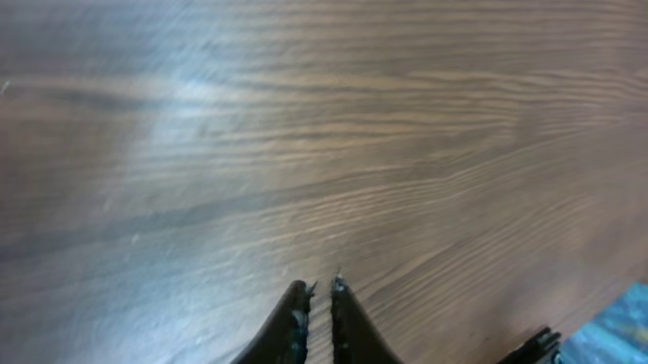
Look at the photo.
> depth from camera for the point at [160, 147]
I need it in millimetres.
About 176 mm.
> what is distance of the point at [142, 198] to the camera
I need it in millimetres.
About 176 mm.
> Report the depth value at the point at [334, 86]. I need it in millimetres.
About 223 mm.
